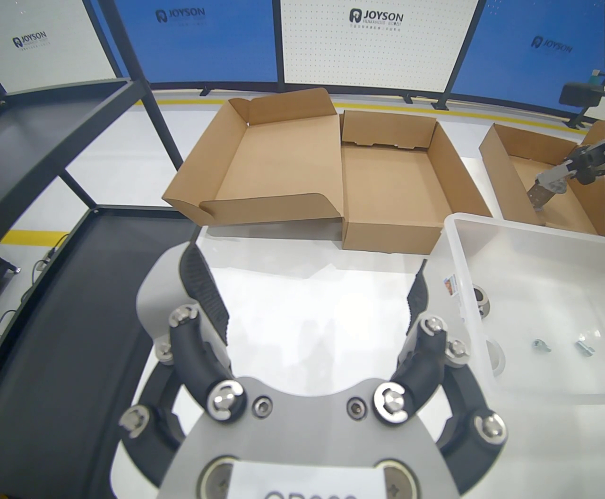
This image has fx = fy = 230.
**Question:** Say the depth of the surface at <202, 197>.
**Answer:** Roughly 34.6 centimetres.

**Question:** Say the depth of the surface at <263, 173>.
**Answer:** Roughly 39.3 centimetres.

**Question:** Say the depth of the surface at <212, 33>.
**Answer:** Roughly 153.5 centimetres.

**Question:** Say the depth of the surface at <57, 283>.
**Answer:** Roughly 51.6 centimetres.

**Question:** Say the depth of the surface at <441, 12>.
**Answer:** Roughly 133.7 centimetres.

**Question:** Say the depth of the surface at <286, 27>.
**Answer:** Roughly 152.0 centimetres.

